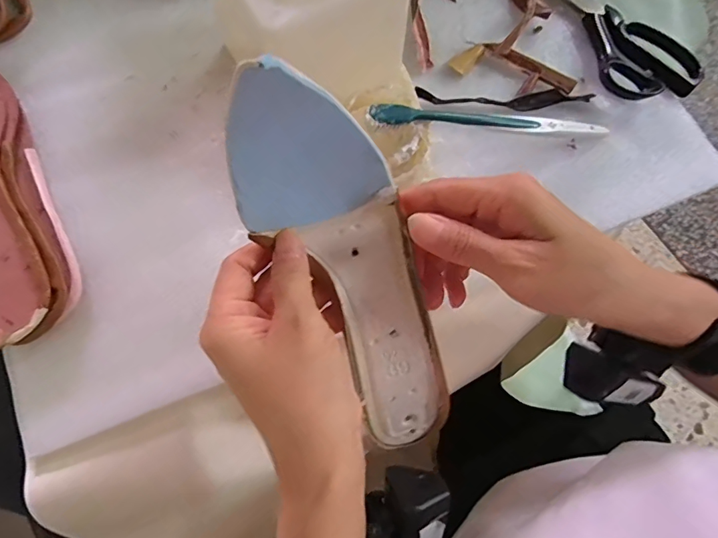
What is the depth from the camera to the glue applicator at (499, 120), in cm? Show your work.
Opposite edges: (368, 113), (603, 126)
Physical size across the view ≈ 16.3 cm
Size in pixels = √((603 − 368)² + (126 − 113)²) = 235 px
Focal length ≈ 460 px
Depth = focal length × physical size / size in pixels = 460 × 16.3 / 235 = 31.9 cm
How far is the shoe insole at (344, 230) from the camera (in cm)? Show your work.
Opposite edges: (245, 60), (430, 431)
Physical size across the view ≈ 21.3 cm
Size in pixels = √((430 − 245)² + (431 − 60)²) = 415 px
Depth = focal length × physical size / size in pixels = 460 × 21.3 / 415 = 23.6 cm
